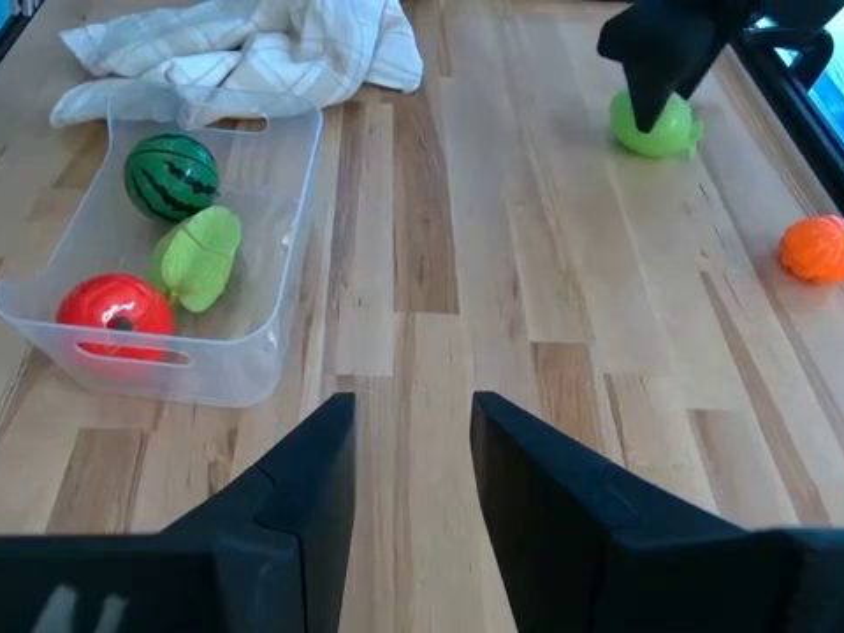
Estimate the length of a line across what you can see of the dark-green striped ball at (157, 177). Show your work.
Real span ≈ 5.7 cm
Edges: (125, 177), (217, 177)
Span in pixels = 217 − 125 = 92 px
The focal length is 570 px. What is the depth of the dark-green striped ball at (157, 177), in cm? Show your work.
Distance = focal length × real span / span in pixels = 570 × 5.7 / 92 = 35.3 cm
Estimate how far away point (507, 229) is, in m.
0.423
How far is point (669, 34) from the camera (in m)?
0.378
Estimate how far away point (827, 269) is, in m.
0.391
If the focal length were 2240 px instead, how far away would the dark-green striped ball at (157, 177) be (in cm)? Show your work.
Distance = focal length × real span / span in pixels = 2240 × 5.7 / 92 = 138.8 cm
